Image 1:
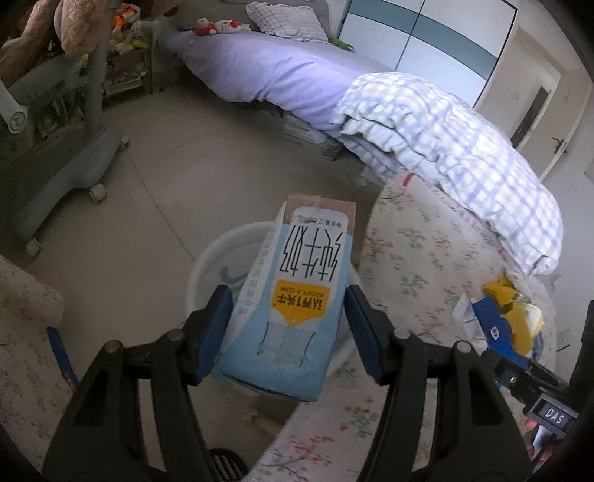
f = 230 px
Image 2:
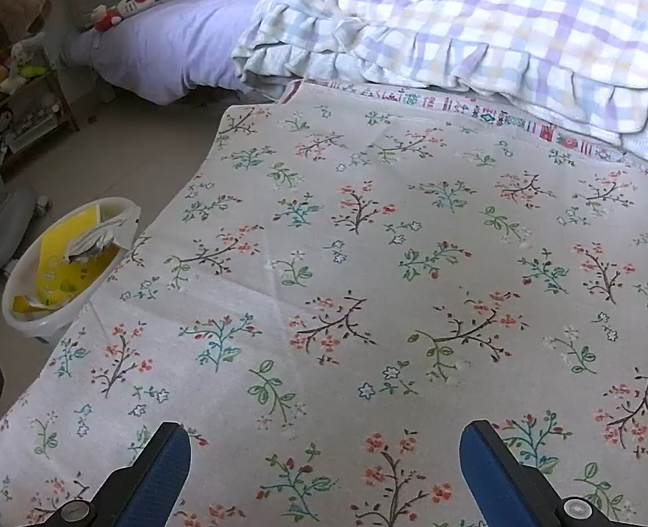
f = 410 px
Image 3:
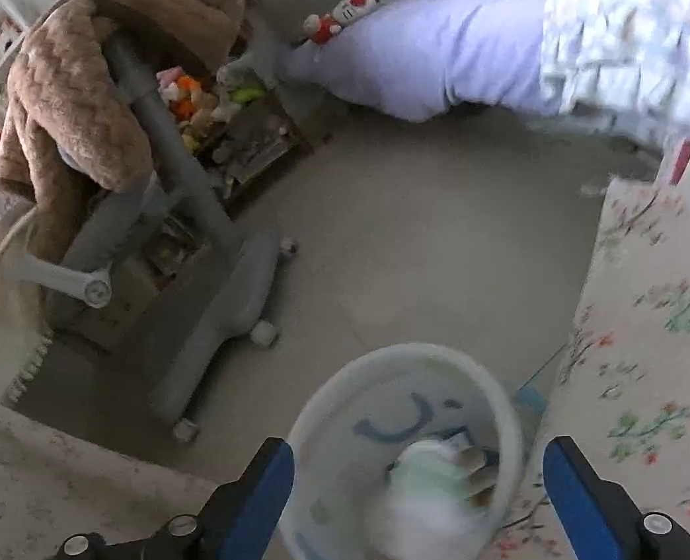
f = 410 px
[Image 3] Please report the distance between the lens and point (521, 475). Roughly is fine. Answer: 18 cm
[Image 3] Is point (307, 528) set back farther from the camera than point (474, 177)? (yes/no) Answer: no
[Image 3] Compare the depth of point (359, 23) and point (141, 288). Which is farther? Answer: point (141, 288)
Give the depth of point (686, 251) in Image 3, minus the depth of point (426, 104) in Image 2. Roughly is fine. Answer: -24 cm
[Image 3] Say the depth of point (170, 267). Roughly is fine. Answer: 154 cm
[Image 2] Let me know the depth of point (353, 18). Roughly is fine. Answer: 49 cm
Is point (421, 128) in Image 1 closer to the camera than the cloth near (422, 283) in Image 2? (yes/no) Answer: no
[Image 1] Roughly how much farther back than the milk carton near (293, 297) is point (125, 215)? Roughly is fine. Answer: 44 cm
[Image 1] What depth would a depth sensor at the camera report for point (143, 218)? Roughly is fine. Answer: 57 cm
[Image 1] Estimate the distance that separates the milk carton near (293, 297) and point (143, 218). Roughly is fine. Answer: 63 cm
